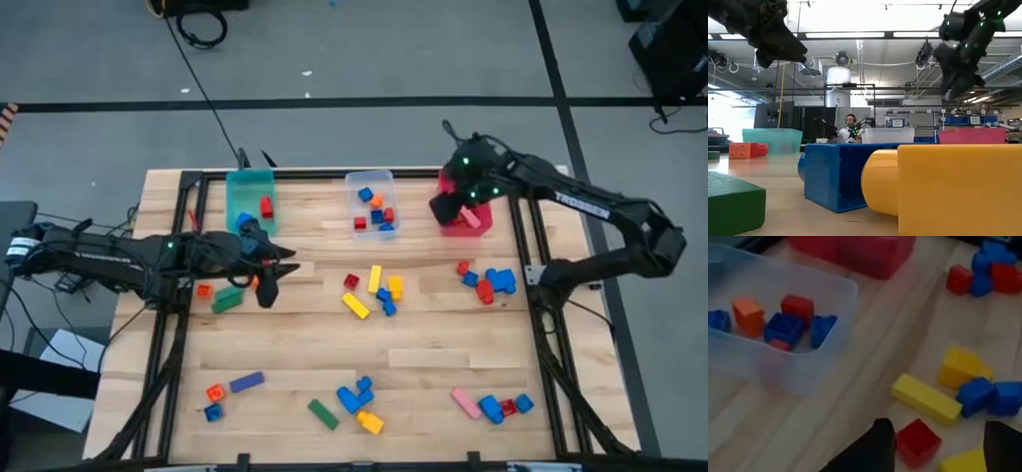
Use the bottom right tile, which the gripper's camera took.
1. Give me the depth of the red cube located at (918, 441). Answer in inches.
12.0 inches
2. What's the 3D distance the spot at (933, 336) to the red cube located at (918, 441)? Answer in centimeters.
17.1 centimeters
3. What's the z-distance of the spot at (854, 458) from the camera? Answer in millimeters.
77 millimeters
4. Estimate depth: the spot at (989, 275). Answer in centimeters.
51.7 centimeters
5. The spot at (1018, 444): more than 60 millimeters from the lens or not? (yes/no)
Yes
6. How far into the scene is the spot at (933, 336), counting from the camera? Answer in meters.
0.439 meters
